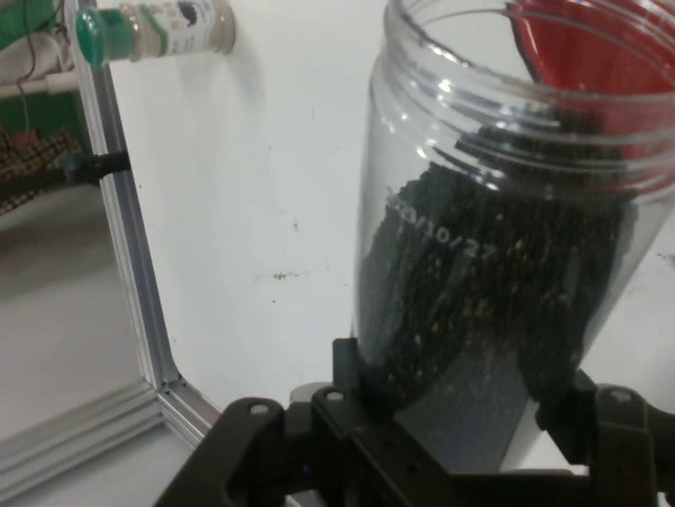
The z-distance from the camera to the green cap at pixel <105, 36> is 0.410 metres.
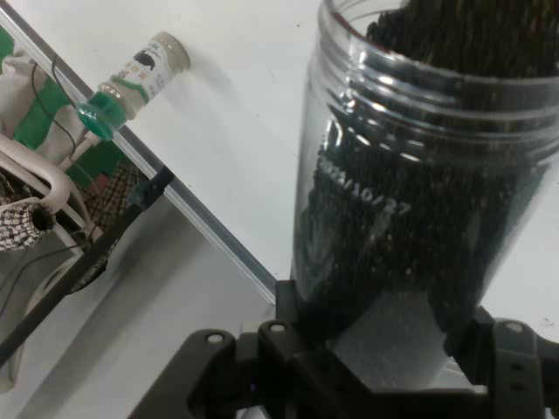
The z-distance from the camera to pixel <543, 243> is 0.382 metres.
